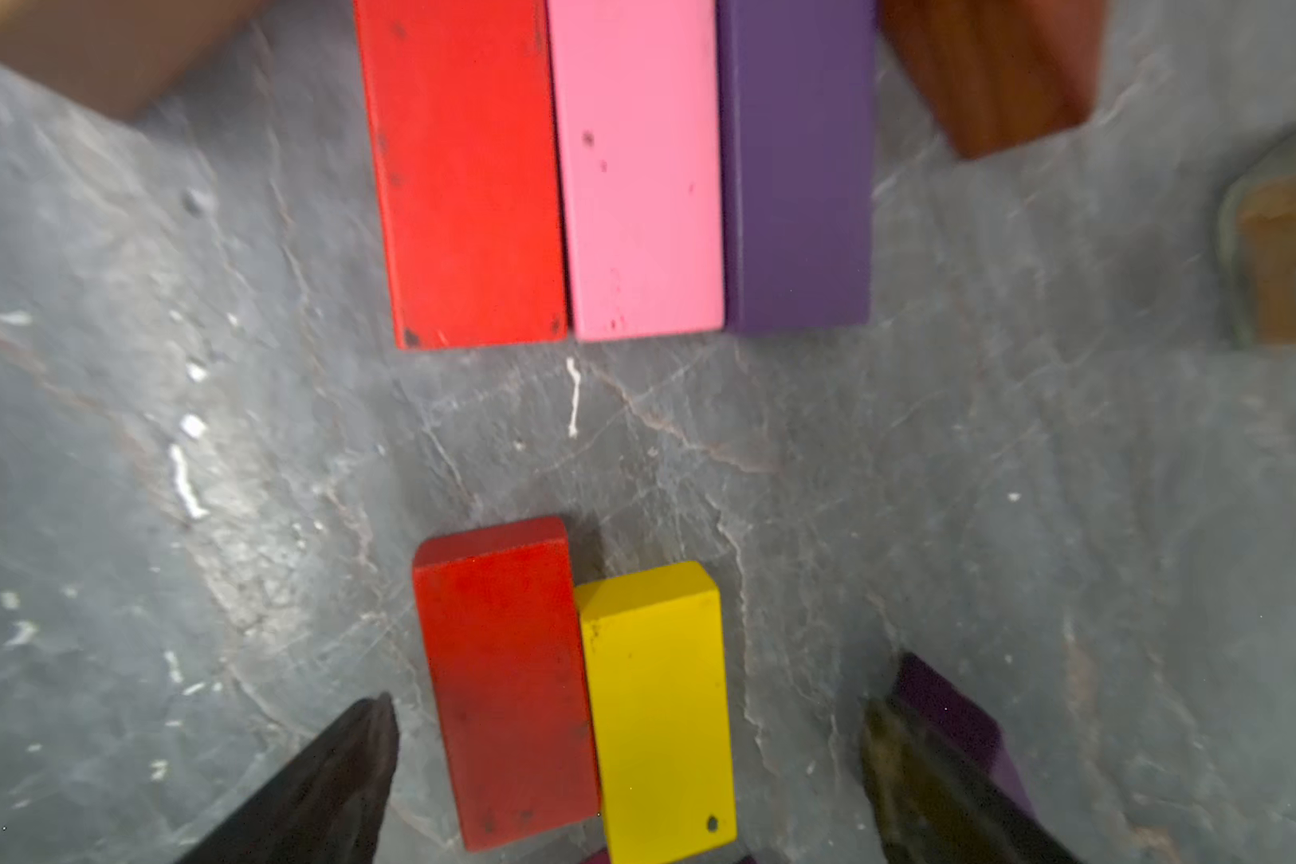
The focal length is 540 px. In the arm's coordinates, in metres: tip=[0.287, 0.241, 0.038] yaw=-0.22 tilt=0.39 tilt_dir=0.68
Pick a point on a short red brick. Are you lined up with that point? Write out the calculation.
Short red brick: pixel (499, 678)
Spot straight below the gripper: (612, 665)
Error right in the picture ≈ -0.023 m
Error up in the picture ≈ 0.001 m
Picture right, in the arm's axes = (cos(yaw), sin(yaw)) = (cos(-0.22), sin(-0.22)) = (0.976, -0.218)
Picture up, in the arm's axes = (-sin(yaw), cos(yaw)) = (0.218, 0.976)
Move = error right · picture right + error up · picture up = -0.023 · (0.976, -0.218) + 0.001 · (0.218, 0.976) = (-0.022, 0.006) m
Target = tip + move = (0.287, 0.241) + (-0.022, 0.006) = (0.265, 0.247) m
Length of the move = √((-0.022)² + 0.006²) = 0.023 m
Lined up (within 0.02 m)? 0.023 ≥ 0.02, so no
